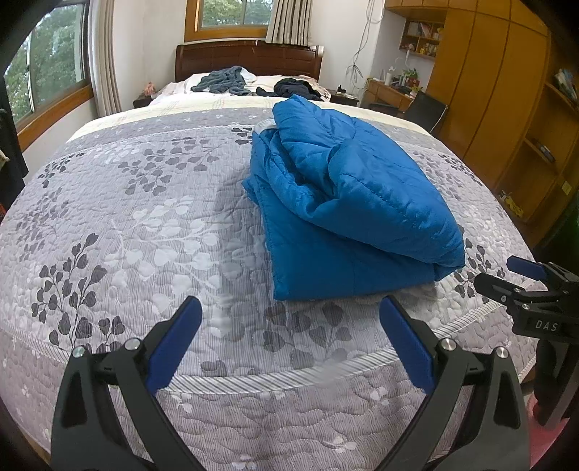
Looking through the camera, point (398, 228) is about 14.6 cm away.
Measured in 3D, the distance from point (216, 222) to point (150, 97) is 273.5 cm.
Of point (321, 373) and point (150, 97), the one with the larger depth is point (150, 97).
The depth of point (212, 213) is 27.6 cm.
